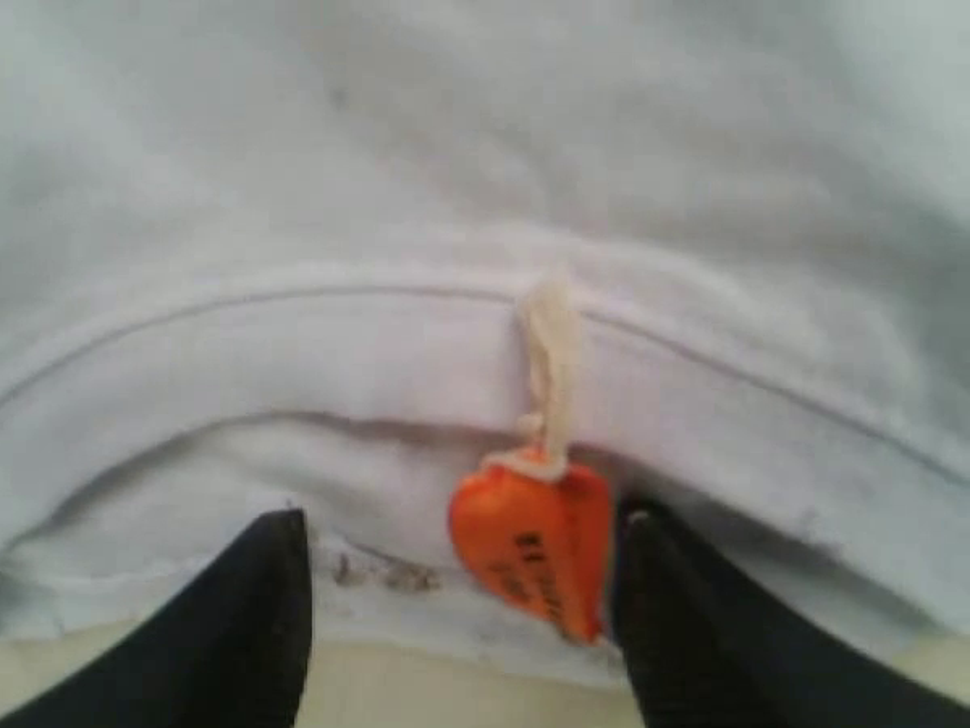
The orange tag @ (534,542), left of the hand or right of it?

right

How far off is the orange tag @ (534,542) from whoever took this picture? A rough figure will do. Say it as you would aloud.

four inches

